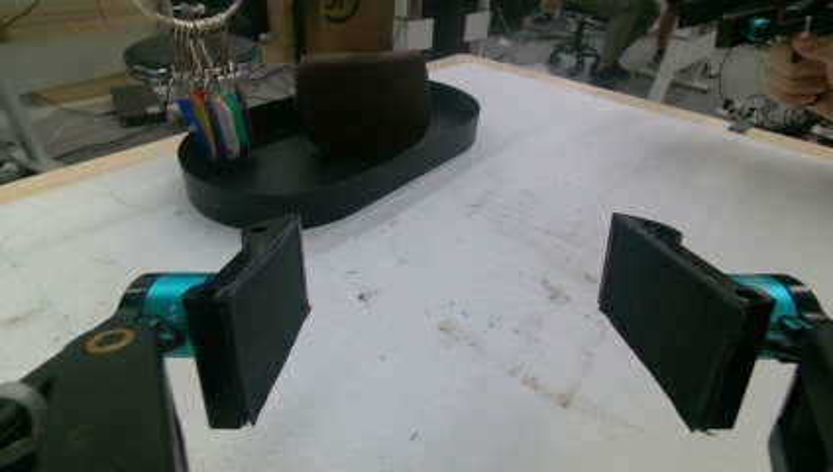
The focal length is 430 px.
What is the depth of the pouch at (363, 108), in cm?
36.2
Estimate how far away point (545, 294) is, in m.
0.26
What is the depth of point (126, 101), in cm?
192.8
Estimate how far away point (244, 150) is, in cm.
37.4
